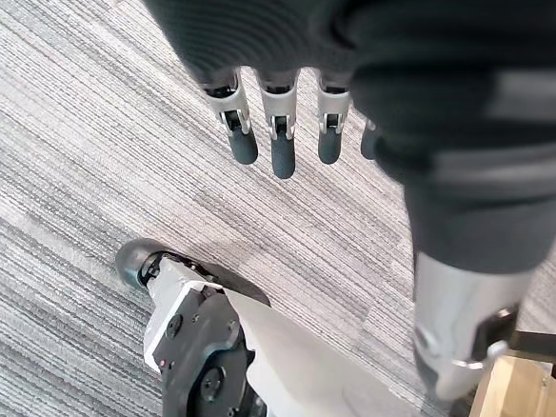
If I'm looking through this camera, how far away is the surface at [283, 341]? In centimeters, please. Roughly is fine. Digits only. 10
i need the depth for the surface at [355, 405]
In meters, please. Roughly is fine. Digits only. 0.07
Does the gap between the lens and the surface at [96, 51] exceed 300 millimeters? Yes
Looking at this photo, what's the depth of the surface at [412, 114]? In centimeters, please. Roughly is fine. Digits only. 5
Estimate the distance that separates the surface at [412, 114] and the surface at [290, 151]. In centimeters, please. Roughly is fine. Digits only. 12
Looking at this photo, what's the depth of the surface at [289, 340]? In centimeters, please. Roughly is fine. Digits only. 10
